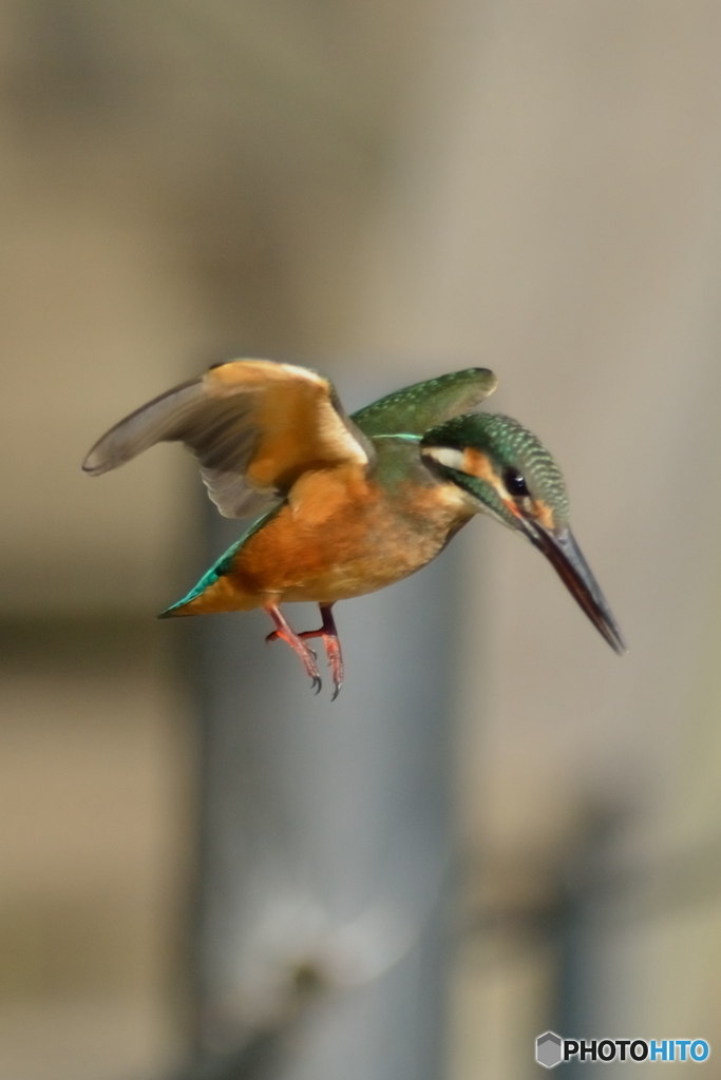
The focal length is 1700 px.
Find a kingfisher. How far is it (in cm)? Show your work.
Pixel: (352, 489)
Edge pixels: (88, 455), (568, 515)
Span in the image = √((568 - 88)² + (515 - 455)²) = 484 px
True span ≈ 11.5 cm
Distance from the camera = focal length · true span / span in the image = 1700 · 11.5 / 484 = 40.4 cm
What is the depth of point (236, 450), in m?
0.40
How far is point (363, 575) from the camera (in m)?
0.40
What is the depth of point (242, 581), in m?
0.42
